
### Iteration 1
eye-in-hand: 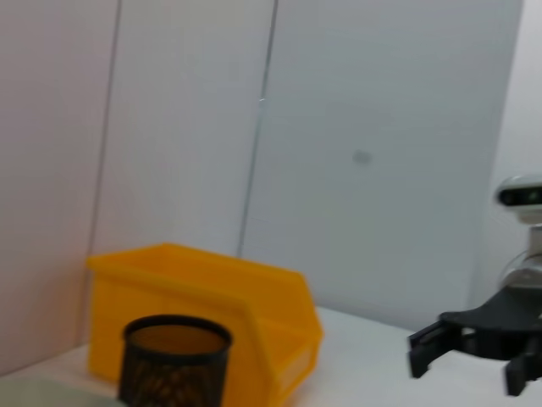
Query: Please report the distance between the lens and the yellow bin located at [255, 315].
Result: 444 millimetres.
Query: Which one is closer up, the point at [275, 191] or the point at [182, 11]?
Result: The point at [182, 11].

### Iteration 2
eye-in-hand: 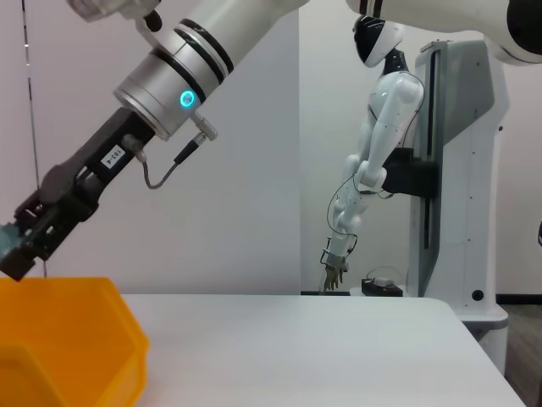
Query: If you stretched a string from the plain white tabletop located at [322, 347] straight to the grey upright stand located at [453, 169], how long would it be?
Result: 1503 millimetres.
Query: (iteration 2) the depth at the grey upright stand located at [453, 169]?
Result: 1919 millimetres.

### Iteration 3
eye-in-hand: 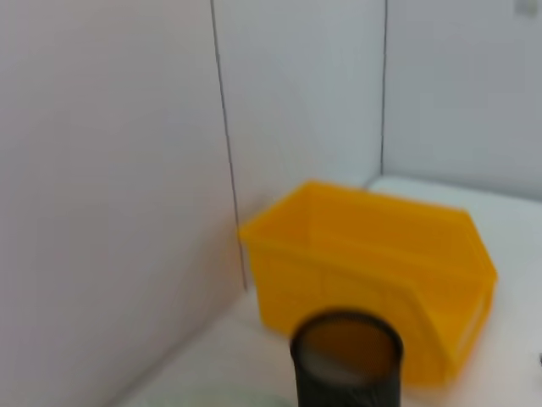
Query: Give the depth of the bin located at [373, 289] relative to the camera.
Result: 440 millimetres.
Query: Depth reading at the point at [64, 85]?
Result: 380 millimetres.
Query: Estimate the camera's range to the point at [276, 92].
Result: 607 millimetres.
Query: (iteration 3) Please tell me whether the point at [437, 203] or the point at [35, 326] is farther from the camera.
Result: The point at [437, 203].
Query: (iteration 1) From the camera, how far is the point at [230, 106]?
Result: 839 millimetres.

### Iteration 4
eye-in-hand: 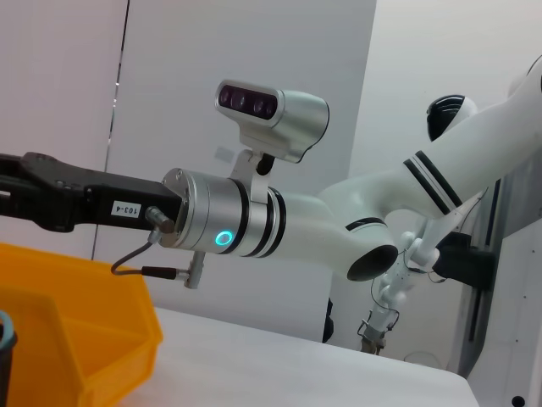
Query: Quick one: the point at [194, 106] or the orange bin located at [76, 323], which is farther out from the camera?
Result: The point at [194, 106].
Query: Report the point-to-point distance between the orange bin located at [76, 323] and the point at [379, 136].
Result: 1948 millimetres.

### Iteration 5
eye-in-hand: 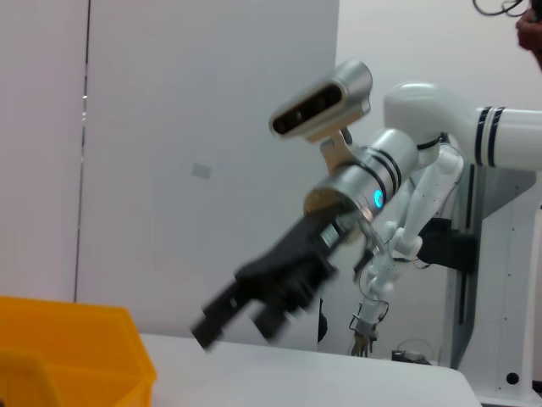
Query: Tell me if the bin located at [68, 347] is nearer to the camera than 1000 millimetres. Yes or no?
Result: Yes.
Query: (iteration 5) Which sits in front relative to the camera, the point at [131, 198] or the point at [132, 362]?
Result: The point at [132, 362].
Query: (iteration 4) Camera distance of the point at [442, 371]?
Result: 721 millimetres.
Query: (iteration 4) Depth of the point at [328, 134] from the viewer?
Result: 819 millimetres.
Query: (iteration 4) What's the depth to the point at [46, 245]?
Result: 747 millimetres.
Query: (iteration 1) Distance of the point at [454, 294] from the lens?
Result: 832 millimetres.
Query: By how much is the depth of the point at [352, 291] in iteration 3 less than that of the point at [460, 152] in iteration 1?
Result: 372 millimetres.
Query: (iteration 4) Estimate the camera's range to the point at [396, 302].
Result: 1882 millimetres.
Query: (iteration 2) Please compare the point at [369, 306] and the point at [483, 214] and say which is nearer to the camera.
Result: The point at [369, 306].
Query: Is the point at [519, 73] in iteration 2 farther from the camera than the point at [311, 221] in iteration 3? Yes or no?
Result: Yes.
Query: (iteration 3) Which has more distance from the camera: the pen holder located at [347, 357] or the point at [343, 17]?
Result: The point at [343, 17].
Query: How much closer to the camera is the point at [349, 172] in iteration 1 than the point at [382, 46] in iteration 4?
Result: 1338 millimetres.
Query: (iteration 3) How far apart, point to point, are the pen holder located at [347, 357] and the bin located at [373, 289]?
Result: 61 millimetres.
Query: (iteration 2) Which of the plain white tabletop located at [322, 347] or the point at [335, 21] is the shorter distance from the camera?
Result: The plain white tabletop located at [322, 347].
